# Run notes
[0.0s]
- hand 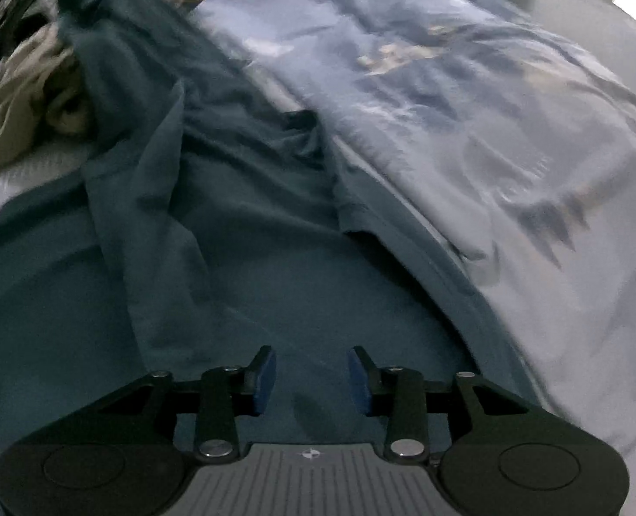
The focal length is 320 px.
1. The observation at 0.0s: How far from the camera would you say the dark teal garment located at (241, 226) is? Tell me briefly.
The depth is 22.0 centimeters.
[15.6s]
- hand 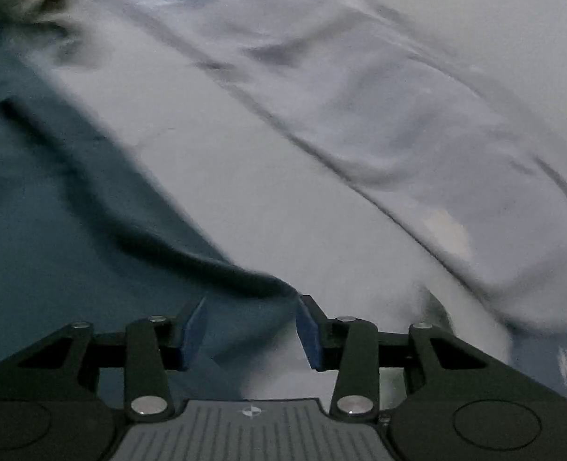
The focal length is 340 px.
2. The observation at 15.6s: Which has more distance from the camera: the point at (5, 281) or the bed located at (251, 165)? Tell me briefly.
the bed located at (251, 165)
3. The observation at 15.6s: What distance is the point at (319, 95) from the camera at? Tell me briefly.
61.1 centimeters from the camera.
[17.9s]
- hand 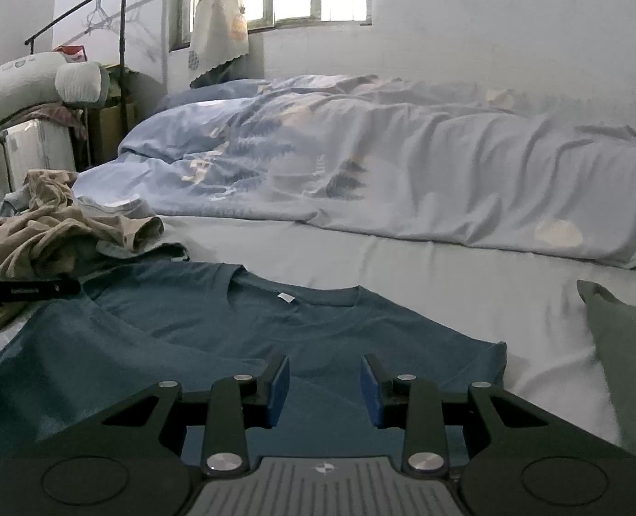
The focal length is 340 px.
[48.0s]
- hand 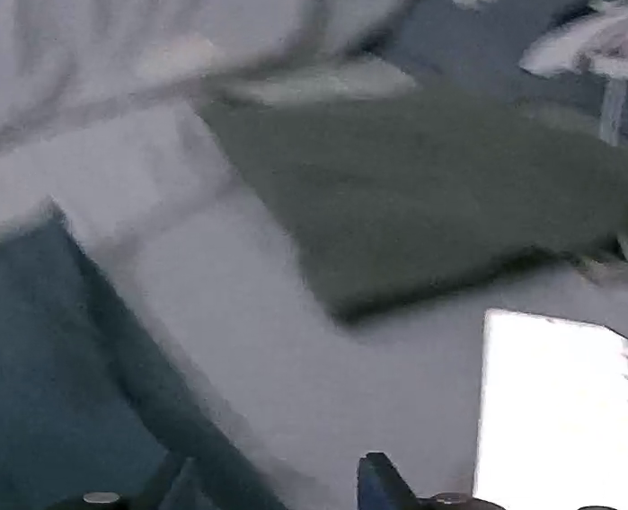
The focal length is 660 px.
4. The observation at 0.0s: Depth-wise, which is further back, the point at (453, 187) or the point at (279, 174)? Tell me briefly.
That would be the point at (453, 187).
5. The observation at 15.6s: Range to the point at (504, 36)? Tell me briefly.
Around 85.4 centimeters.
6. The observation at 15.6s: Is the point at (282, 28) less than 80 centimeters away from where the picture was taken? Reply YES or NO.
YES
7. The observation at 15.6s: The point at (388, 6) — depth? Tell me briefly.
Roughly 80.7 centimeters from the viewpoint.
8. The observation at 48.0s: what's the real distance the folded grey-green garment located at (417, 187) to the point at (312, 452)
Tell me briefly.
Approximately 21.1 centimeters.
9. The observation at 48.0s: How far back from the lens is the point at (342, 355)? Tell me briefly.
Looks like 34.0 centimeters.
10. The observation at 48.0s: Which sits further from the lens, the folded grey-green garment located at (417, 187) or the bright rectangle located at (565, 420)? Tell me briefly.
It would be the folded grey-green garment.
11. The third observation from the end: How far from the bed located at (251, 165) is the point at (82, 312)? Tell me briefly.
Looks like 27.0 centimeters.
